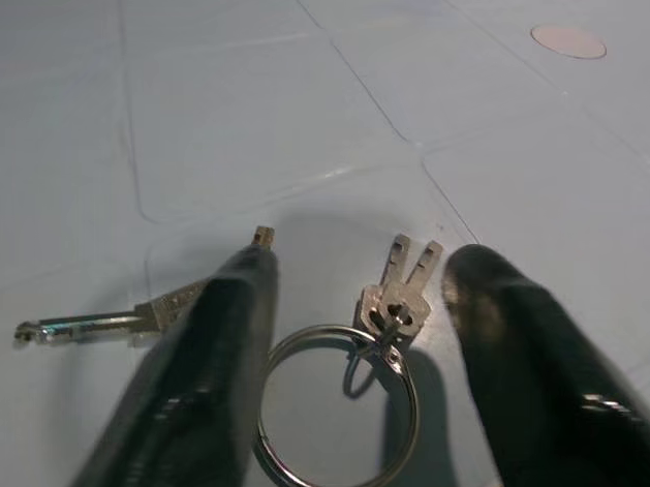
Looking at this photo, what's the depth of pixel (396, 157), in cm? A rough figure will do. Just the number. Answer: 16
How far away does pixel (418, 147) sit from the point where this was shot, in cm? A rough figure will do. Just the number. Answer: 17
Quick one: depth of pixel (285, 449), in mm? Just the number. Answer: 94
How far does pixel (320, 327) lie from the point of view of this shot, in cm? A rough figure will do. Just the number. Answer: 11
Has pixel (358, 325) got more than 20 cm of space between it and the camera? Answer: no
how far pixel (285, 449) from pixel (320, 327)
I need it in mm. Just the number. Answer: 30
